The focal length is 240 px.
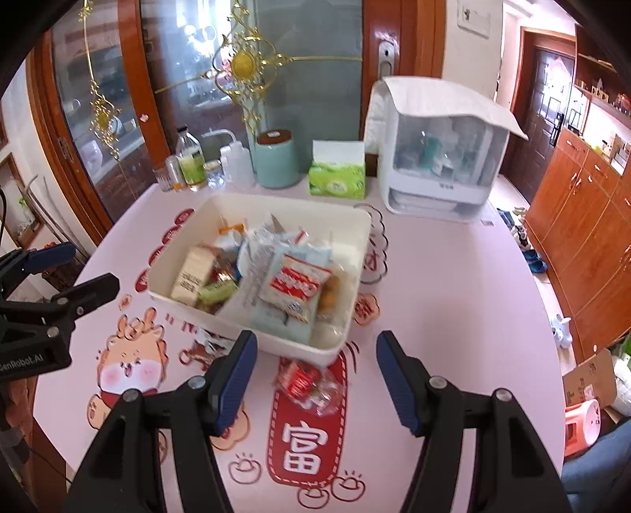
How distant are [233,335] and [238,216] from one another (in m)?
0.260

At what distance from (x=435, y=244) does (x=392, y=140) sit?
22.2cm

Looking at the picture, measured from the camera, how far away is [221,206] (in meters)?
0.448

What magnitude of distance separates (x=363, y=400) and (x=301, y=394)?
0.081 meters

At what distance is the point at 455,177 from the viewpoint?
393 mm

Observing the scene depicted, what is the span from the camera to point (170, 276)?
0.355m

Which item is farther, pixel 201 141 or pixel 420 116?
pixel 201 141

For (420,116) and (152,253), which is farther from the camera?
(152,253)

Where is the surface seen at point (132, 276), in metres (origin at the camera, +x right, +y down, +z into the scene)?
(-0.404, 0.009, 0.418)

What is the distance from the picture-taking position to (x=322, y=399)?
0.879 feet

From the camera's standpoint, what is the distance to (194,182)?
0.592 meters

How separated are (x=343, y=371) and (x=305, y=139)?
1.878 feet

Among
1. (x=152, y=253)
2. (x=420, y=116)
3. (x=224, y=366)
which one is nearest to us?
(x=224, y=366)

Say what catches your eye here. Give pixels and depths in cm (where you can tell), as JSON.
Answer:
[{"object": "cream plastic bin", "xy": [357, 276]}, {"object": "red-and-white cookie pack", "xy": [298, 285], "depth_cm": 29.7}, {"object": "dark brown snack packet", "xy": [203, 347], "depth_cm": 31.0}, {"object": "red-and-clear candy packet", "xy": [310, 385]}]

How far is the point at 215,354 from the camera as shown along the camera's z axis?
306mm

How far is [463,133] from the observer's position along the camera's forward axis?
33.6 cm

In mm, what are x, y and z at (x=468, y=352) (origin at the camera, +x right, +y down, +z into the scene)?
(235, 125, 304)

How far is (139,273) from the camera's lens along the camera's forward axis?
423 millimetres
